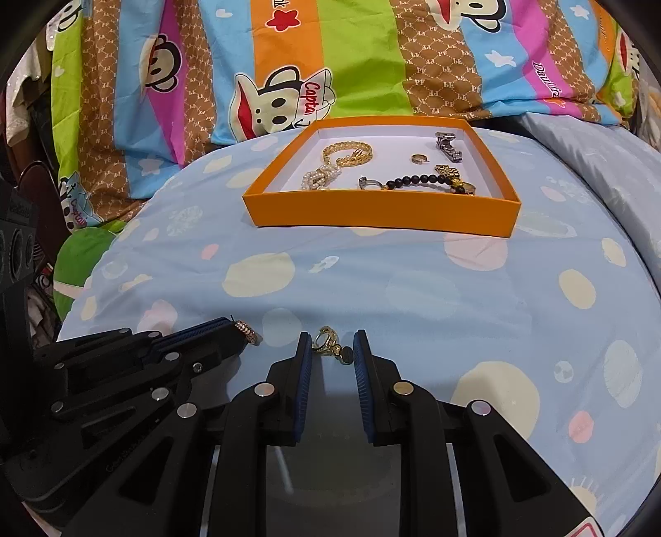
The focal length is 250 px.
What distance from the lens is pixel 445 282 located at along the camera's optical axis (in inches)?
5.56

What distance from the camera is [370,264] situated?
0.160m

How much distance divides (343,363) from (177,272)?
0.167 m

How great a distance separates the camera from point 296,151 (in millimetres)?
268

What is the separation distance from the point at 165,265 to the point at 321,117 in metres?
0.357

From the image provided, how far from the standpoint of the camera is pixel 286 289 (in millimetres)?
160

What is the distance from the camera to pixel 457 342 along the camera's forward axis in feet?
0.382

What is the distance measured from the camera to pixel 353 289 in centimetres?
15.0

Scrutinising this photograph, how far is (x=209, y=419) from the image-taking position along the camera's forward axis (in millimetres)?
68

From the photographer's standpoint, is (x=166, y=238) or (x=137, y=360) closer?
(x=137, y=360)

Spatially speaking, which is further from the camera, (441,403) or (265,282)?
(265,282)

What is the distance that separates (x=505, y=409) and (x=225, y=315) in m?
0.169

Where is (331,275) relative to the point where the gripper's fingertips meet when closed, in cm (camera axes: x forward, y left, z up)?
(3.1, 0.2, 3.8)

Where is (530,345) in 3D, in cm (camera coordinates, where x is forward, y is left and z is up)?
(10.4, -10.7, -3.6)

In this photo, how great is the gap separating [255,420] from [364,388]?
0.128 ft

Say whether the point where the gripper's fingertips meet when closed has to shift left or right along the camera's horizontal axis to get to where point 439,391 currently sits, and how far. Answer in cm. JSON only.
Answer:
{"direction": "right", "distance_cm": 4.9}

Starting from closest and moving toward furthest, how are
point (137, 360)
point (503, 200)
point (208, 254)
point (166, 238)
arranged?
1. point (137, 360)
2. point (503, 200)
3. point (208, 254)
4. point (166, 238)

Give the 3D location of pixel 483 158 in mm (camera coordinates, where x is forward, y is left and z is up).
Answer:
(200, -150, 118)

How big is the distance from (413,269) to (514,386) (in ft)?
0.299

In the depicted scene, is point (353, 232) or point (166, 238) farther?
point (166, 238)

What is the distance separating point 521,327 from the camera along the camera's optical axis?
0.111 meters

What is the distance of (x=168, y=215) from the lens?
0.275 meters

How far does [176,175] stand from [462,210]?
1.520ft

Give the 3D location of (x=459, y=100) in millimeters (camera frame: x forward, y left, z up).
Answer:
(320, -218, 304)

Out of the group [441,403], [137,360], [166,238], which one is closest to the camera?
[441,403]

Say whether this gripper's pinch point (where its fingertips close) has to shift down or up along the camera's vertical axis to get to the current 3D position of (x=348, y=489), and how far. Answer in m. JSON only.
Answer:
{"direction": "down", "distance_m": 0.055}

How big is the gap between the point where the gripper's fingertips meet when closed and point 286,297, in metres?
0.047
